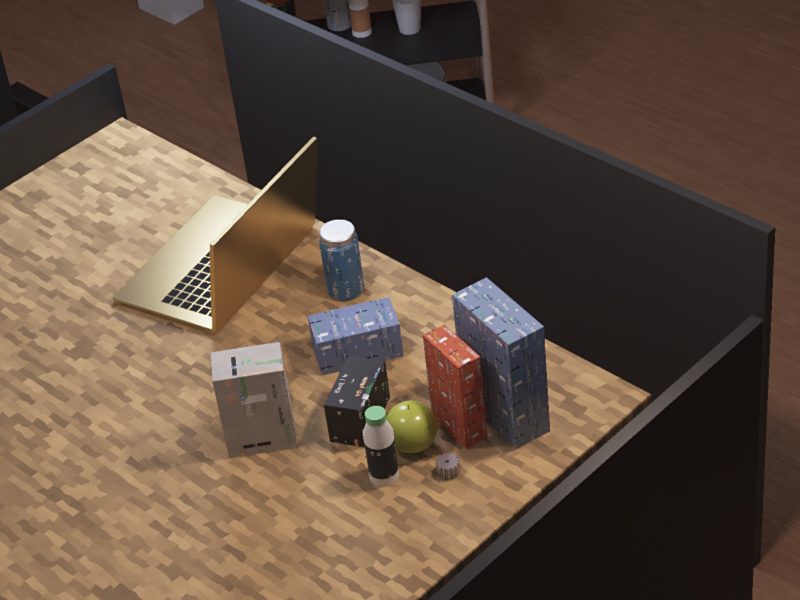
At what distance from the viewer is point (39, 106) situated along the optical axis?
134.72 inches

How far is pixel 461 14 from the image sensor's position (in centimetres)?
452.5

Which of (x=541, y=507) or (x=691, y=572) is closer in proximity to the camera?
(x=541, y=507)

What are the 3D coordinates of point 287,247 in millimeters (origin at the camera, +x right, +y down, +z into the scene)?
(-194, -91, 3163)

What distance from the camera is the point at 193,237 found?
10.595ft

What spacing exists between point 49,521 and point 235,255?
1.754ft

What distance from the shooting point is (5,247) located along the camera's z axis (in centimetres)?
328.0

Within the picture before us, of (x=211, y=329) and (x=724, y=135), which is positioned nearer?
(x=211, y=329)

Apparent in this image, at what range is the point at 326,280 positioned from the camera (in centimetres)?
306.1

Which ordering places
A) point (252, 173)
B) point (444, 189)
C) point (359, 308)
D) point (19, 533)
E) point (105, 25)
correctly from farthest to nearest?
1. point (105, 25)
2. point (252, 173)
3. point (444, 189)
4. point (359, 308)
5. point (19, 533)

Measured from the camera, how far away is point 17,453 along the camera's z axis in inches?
112.75

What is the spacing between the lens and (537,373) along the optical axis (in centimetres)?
270.0

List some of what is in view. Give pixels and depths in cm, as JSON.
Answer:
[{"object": "box", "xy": [355, 334], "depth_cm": 289.9}]

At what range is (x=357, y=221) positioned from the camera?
371.5 centimetres

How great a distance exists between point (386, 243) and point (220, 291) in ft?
2.472

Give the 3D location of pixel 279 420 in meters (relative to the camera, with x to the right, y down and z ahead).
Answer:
(-0.182, 0.182, 2.773)

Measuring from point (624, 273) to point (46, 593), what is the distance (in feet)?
3.793

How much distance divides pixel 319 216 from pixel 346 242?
2.688 feet
